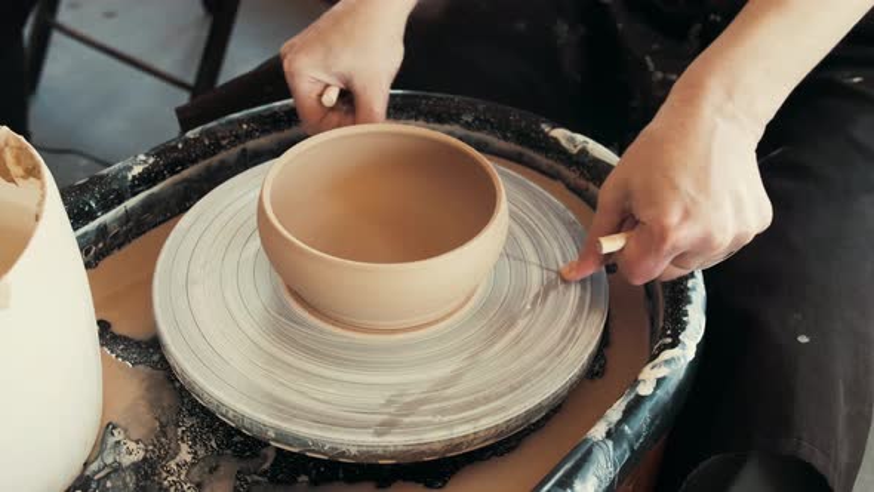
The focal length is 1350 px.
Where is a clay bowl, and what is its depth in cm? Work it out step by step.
Pixel: (382, 224)
Edge pixels: (258, 221), (507, 227)
Size in pixels = sqrt((507 - 258)**2 + (227 - 221)**2) = 249 px
Actual size ~ 16.5 cm
Depth = focal length * actual size / size in pixels = 1350 * 16.5 / 249 = 89.5 cm
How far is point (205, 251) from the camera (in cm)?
88.5
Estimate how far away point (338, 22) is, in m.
0.957
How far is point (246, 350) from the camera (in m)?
0.816
